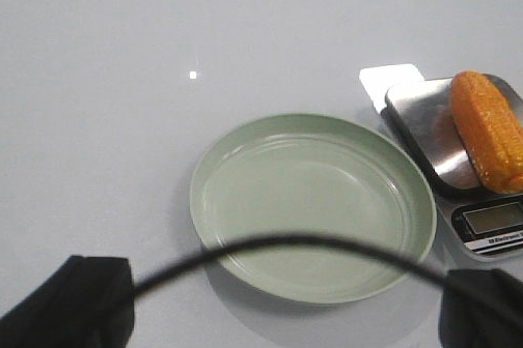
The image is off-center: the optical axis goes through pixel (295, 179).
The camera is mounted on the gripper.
**Give three numbers, x, y, z, in millimeters: the position of the corn relative to the camera, with axes x right, y down, z forward.**
(162, -19, 397)

